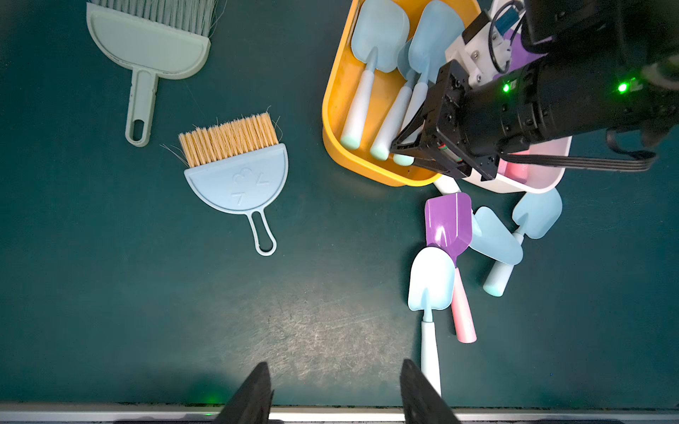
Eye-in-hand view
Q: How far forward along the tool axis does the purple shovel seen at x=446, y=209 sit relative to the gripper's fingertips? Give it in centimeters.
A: The purple shovel seen at x=446, y=209 is 24.4 cm ahead.
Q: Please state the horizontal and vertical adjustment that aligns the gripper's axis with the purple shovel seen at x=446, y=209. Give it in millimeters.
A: Go 156 mm right and 47 mm down.
